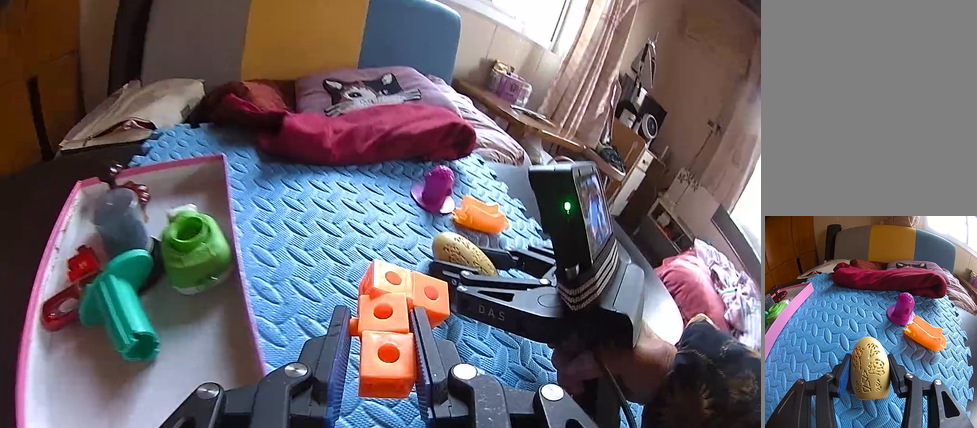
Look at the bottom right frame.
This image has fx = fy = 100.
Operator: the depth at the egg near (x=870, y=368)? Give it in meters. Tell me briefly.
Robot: In camera coordinates, the egg near (x=870, y=368) has a depth of 0.088 m.
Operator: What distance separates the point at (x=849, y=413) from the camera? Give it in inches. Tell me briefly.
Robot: The point at (x=849, y=413) appears at a camera distance of 2.9 in.
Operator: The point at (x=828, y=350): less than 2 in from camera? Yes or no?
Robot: no
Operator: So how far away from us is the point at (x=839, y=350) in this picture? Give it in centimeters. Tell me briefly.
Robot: The distance between the lens and the point at (x=839, y=350) is 13.1 cm.
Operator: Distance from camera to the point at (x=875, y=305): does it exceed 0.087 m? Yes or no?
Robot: yes
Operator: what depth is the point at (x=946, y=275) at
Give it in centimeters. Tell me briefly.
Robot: The range from the camera to the point at (x=946, y=275) is 36.0 cm.
